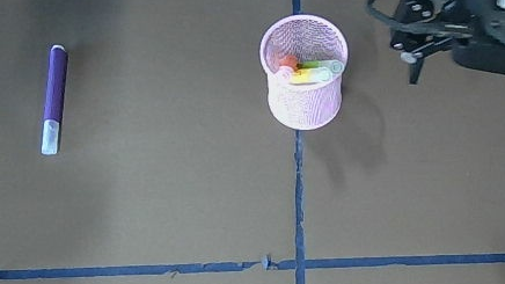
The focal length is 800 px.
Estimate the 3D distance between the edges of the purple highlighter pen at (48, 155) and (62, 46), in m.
0.130
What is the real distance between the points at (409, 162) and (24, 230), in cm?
41.6
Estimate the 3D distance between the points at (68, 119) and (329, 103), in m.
0.289
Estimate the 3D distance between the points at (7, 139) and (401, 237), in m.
0.444
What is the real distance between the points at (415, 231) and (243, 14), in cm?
33.8
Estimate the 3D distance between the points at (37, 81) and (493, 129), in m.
0.521
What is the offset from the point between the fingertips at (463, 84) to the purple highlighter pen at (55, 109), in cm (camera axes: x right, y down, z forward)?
-42.6, 0.9, 17.9
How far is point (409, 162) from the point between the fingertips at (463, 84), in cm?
20.1
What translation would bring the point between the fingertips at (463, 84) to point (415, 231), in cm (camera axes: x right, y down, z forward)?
-3.1, 14.1, 15.2
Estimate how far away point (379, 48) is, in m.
0.950
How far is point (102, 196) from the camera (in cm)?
85.5
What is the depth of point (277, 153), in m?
0.883
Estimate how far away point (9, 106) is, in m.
0.892
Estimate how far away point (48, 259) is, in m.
0.824
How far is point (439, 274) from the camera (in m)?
0.839
